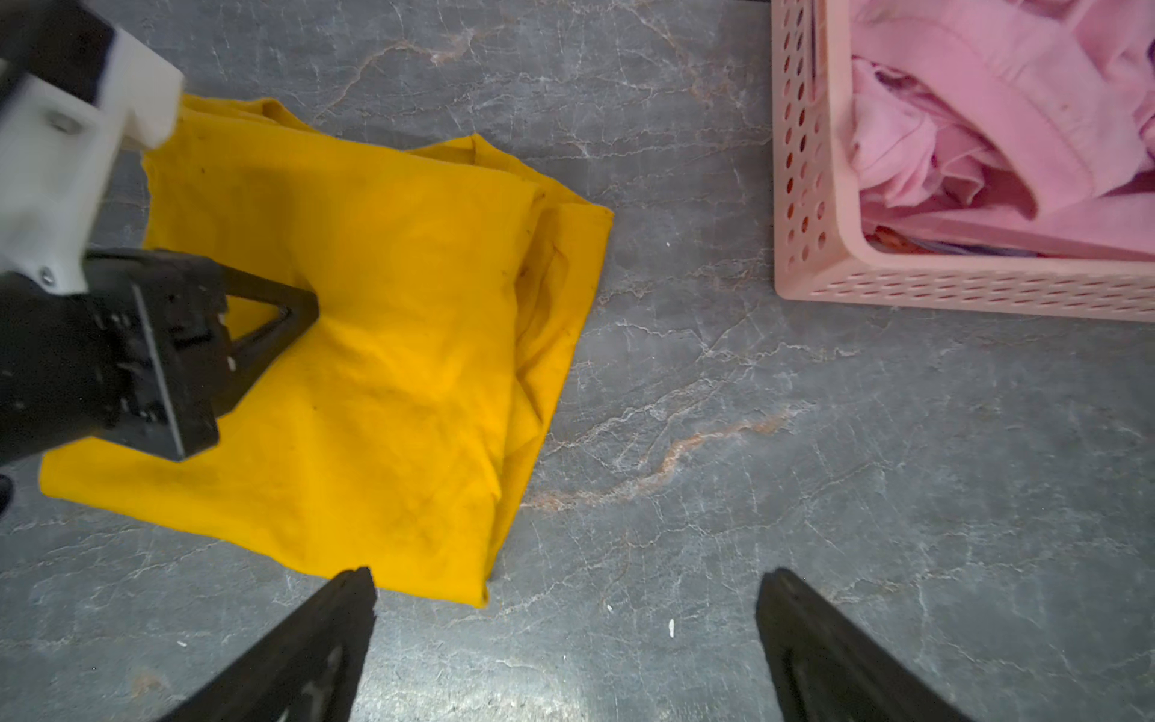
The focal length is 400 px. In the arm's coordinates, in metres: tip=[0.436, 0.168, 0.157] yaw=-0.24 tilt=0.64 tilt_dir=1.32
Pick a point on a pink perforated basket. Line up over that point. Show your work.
Pink perforated basket: pixel (828, 266)
Where the gripper would land: (566, 497)
Error right in the picture ≈ 0.124 m
Error up in the picture ≈ 0.109 m
Picture right, in the arm's axes = (cos(yaw), sin(yaw)) = (cos(-0.24), sin(-0.24)) = (0.971, -0.238)
Picture up, in the arm's axes = (-sin(yaw), cos(yaw)) = (0.238, 0.971)
Move = error right * picture right + error up * picture up = 0.124 * (0.971, -0.238) + 0.109 * (0.238, 0.971) = (0.146, 0.076) m
New position = tip + move = (0.436, 0.168) + (0.146, 0.076) = (0.582, 0.244) m
Length of the move = sqrt(0.146^2 + 0.076^2) = 0.165 m
Lined up already (within 0.02 m)? 0.165 >= 0.02, so no
